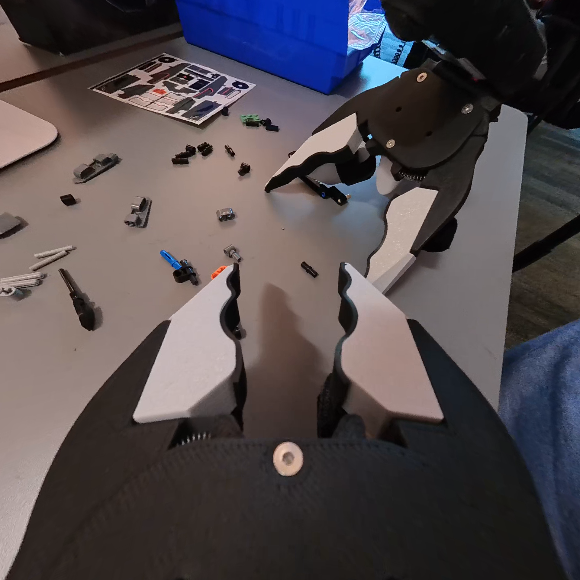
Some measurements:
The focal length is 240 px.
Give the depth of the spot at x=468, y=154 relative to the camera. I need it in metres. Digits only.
0.142
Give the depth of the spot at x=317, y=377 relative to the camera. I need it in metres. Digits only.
0.166
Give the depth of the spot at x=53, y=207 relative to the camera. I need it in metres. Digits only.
0.209
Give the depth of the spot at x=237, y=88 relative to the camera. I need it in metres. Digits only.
0.349
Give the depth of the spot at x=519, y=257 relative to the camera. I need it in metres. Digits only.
0.547
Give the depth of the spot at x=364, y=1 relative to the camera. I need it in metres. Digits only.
0.370
